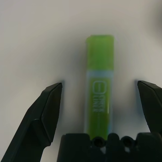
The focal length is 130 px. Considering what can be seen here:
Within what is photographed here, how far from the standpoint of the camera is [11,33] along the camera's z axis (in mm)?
145

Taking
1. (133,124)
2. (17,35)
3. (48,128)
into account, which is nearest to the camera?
(48,128)

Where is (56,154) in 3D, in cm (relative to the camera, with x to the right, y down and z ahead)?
(-2.2, 6.7, 12.2)

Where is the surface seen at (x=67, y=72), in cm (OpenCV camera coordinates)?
(-1.3, -0.8, 13.0)

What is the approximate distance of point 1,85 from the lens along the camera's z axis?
0.140 metres

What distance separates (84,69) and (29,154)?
3.16 inches

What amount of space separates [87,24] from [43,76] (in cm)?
6.7

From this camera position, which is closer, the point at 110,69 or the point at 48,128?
the point at 48,128

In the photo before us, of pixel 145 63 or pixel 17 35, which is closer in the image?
pixel 145 63

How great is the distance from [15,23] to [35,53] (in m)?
0.042

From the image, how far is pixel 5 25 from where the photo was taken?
0.484ft

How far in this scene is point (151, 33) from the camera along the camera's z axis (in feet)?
0.395

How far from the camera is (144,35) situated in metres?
0.121

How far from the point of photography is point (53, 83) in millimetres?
131

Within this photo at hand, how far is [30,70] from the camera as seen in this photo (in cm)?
13.6

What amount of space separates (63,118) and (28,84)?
48 millimetres

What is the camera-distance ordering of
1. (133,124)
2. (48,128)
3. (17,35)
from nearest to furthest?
1. (48,128)
2. (133,124)
3. (17,35)

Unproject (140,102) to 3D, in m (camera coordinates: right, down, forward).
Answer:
(0.053, 0.019, 0.116)

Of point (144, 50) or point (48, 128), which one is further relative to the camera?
point (144, 50)

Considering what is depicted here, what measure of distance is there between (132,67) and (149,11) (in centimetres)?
5.7

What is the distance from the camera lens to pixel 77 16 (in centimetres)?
13.5

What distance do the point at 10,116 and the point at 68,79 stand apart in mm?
67

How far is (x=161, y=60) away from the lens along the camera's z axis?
0.116 m
